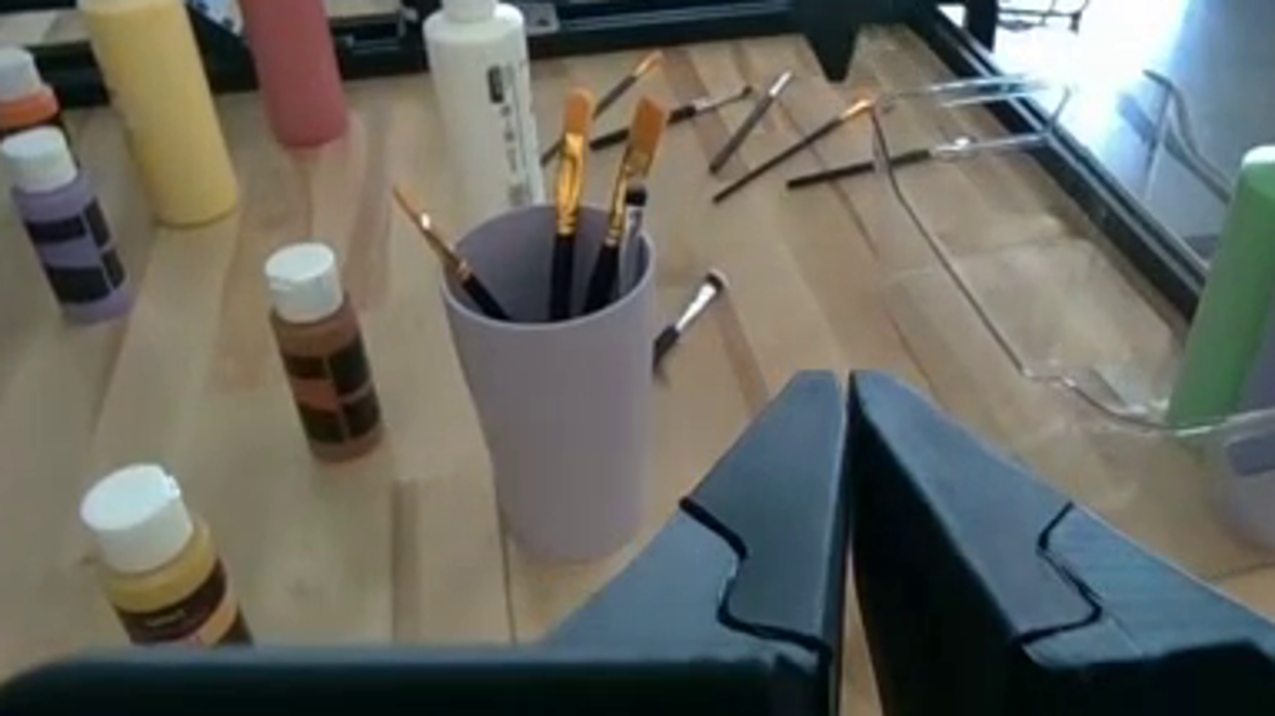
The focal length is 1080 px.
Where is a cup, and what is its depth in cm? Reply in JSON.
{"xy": [557, 377], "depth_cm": 37.1}
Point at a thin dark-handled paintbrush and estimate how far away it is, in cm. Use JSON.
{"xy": [461, 271], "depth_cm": 38.4}
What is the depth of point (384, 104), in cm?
75.6
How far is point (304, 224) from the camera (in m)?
0.629
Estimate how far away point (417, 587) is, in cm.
42.5
